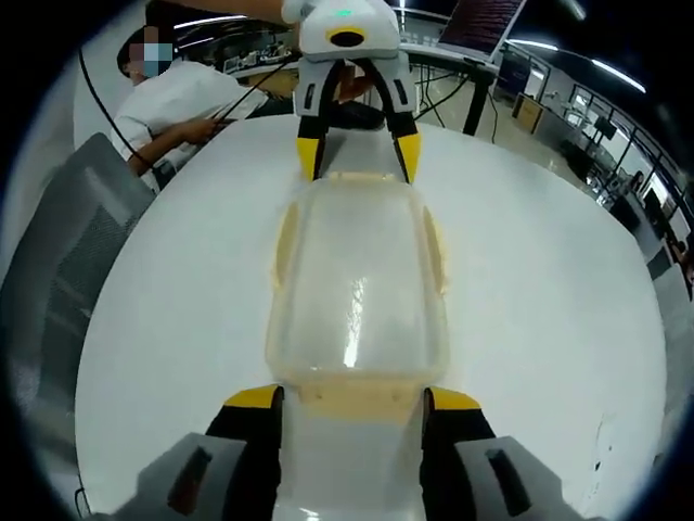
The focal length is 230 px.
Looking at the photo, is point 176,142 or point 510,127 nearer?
point 176,142

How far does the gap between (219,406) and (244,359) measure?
3.6 centimetres

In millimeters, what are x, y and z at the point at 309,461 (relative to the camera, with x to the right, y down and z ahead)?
(-22, 102, 96)

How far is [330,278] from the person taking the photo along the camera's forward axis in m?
0.154

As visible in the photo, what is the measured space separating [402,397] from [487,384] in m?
0.060

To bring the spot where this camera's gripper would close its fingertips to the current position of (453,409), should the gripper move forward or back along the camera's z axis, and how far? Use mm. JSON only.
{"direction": "back", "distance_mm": 51}

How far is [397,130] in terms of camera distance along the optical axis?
16.7 cm

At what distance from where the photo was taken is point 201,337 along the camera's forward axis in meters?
0.129

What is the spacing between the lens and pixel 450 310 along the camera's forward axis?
144 mm

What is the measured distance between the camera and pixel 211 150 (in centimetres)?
26.3

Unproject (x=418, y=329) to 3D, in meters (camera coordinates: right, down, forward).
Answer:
(0.044, 0.032, 0.137)

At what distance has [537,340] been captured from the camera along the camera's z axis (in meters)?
0.131

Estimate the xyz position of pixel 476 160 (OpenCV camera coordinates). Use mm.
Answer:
(182, -167, 256)

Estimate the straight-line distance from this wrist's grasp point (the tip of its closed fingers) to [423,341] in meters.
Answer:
0.039

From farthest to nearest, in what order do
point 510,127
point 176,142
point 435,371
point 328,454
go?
point 510,127
point 176,142
point 435,371
point 328,454

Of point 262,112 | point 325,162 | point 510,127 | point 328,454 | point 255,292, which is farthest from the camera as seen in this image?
point 510,127

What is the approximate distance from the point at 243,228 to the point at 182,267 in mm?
64

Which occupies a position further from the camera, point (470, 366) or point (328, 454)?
point (470, 366)

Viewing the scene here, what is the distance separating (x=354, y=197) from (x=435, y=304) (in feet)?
0.381

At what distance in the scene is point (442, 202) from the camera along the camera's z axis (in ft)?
0.656

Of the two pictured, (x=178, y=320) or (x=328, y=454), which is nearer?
(x=328, y=454)

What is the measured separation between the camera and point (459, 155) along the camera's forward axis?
25.6cm

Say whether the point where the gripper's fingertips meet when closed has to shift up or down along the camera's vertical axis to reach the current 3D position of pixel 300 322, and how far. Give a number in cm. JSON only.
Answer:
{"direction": "up", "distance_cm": 2.8}

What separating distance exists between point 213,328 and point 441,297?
15.6 cm

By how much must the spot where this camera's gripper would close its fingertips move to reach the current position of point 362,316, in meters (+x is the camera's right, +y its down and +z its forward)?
(-0.002, -0.031, 0.014)

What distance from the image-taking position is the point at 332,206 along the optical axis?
189mm
